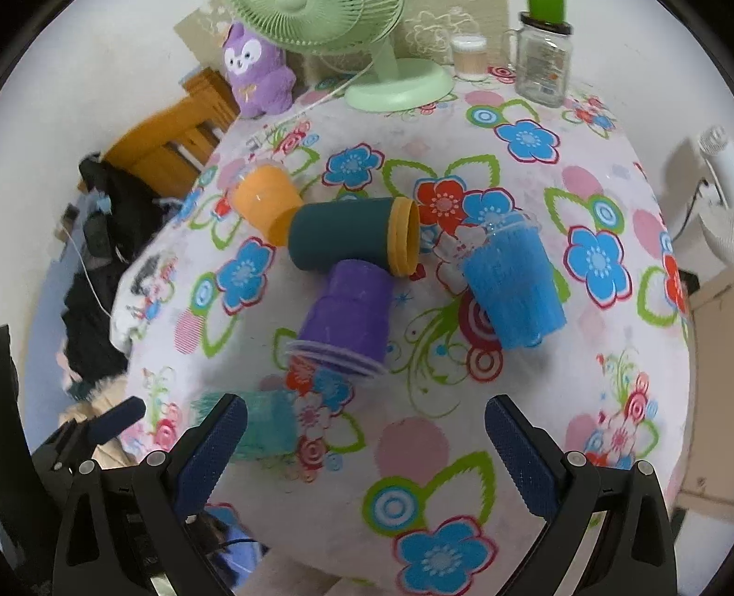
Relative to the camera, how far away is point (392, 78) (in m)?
0.343

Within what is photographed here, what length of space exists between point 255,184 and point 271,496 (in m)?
0.307

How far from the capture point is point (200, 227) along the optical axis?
14.61 inches

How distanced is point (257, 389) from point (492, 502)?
23.3 centimetres

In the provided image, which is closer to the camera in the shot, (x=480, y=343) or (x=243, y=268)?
(x=480, y=343)

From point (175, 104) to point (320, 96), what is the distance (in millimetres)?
390

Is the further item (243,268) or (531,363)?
(243,268)

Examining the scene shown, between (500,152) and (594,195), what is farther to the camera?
(500,152)

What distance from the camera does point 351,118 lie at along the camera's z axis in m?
0.363

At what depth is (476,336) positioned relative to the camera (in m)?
0.215

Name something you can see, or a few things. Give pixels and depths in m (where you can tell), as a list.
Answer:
- small container [468,55]
- green fan [395,85]: 0.339 m
- orange cup [267,202]: 0.258 m
- green lid [547,8]
- wooden chair [172,141]: 0.598 m
- blue ribbed cup [513,286]: 0.166 m

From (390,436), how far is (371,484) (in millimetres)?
45

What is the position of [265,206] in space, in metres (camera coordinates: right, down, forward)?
(-0.098, -0.091, 0.258)

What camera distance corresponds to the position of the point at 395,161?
0.304 metres

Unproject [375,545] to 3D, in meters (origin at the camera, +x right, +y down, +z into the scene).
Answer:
(0.008, 0.204, 0.172)

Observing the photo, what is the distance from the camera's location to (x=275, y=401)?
0.205 meters

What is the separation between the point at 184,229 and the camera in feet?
1.266

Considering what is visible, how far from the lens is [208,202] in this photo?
39.0 cm
